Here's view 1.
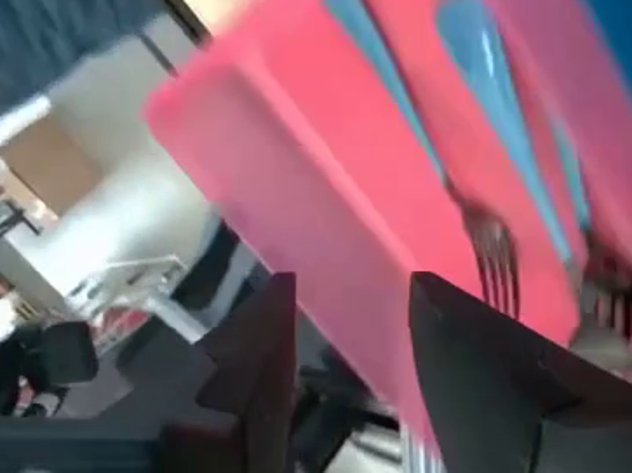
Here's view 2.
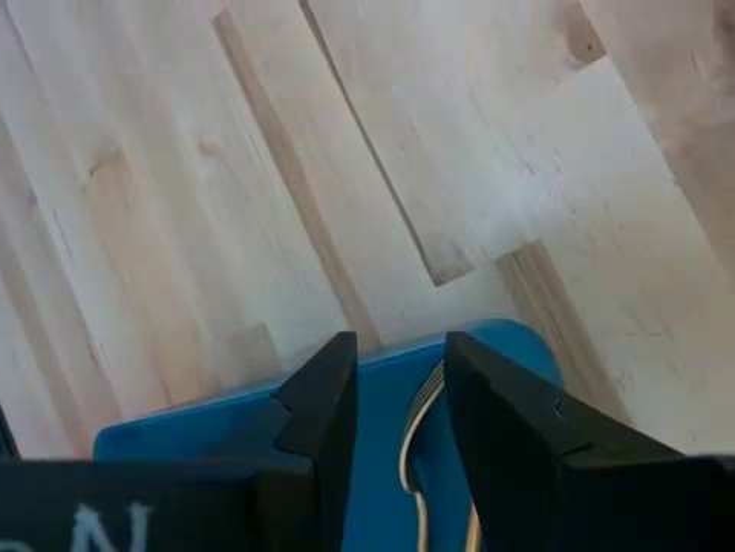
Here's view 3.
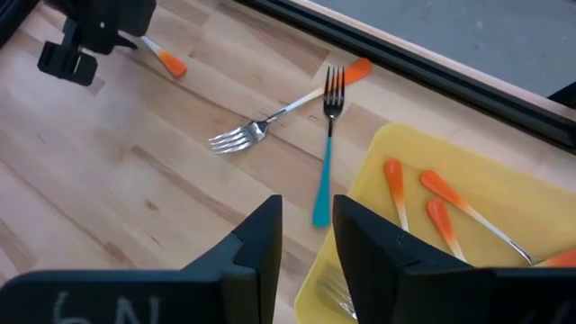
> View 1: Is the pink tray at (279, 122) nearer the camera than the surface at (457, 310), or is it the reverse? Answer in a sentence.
Of the surface at (457, 310) and the pink tray at (279, 122), the one nearer the lens is the surface at (457, 310).
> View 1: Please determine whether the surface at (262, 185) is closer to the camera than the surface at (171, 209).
yep
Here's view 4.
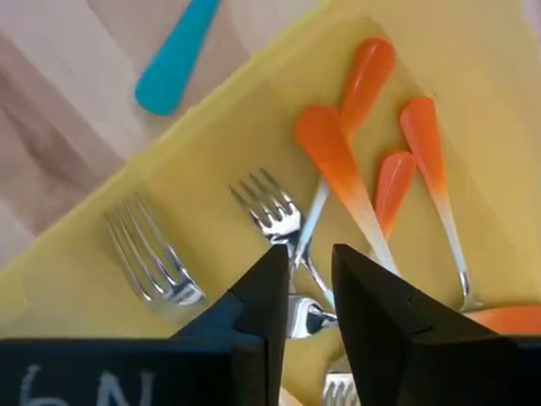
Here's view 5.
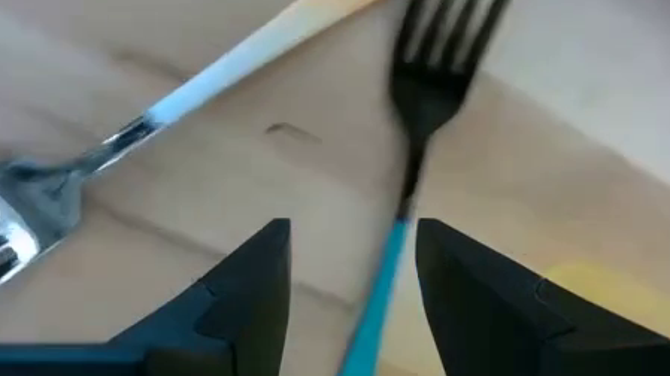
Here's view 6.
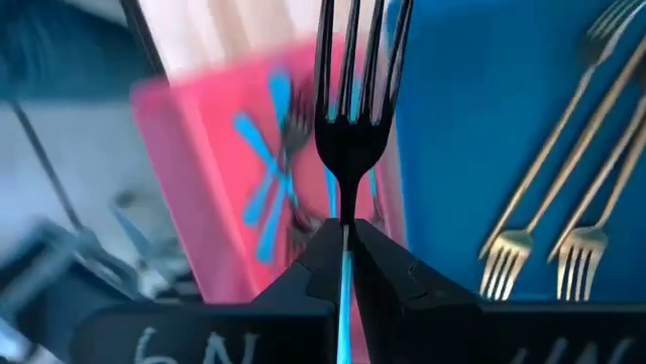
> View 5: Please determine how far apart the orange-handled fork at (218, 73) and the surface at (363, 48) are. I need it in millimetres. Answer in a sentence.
distance from the orange-handled fork at (218, 73) to the surface at (363, 48) is roughly 35 mm
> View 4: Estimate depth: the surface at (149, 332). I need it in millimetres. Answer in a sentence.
The depth of the surface at (149, 332) is 198 mm.
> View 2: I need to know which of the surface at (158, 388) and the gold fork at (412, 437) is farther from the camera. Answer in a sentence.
In terms of distance to the camera, between the surface at (158, 388) and the gold fork at (412, 437) the larger belongs to the surface at (158, 388).
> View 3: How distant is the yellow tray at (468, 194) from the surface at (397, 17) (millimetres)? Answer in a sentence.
As the crow flies, the surface at (397, 17) to the yellow tray at (468, 194) is 1228 mm.
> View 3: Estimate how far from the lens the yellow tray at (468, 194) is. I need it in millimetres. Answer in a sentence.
The distance between the lens and the yellow tray at (468, 194) is 285 mm.
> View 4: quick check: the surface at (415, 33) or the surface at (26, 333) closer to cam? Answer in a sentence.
Depth-wise, of the surface at (415, 33) and the surface at (26, 333), the nearer is the surface at (415, 33).
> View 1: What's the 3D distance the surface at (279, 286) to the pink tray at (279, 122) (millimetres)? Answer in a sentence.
The real-world distance between the surface at (279, 286) and the pink tray at (279, 122) is approximately 214 mm.
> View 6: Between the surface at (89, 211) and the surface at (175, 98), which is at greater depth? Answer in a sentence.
For the surface at (89, 211) versus the surface at (175, 98), the deeper object is the surface at (89, 211).
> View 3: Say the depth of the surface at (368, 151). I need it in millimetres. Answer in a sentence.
In camera coordinates, the surface at (368, 151) has a depth of 302 mm.
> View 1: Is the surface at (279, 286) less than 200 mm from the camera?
yep
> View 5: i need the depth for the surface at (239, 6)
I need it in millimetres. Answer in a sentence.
The distance from the camera to the surface at (239, 6) comes out to 111 mm.
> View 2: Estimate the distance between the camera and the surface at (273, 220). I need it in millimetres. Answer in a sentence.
From the lens, the surface at (273, 220) is about 228 mm away.
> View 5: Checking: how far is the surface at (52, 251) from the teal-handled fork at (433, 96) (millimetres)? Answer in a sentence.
A string stretched from the surface at (52, 251) to the teal-handled fork at (433, 96) would measure 107 mm.
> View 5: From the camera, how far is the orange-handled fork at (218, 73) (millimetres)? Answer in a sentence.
The orange-handled fork at (218, 73) is at a depth of 115 mm.
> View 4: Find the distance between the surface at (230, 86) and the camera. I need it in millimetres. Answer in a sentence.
The camera is separated from the surface at (230, 86) by 163 mm.
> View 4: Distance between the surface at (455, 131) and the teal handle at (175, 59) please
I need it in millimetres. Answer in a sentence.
The vector from the surface at (455, 131) to the teal handle at (175, 59) has a length of 135 mm.
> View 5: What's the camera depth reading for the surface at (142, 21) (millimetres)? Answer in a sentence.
The depth of the surface at (142, 21) is 109 mm.
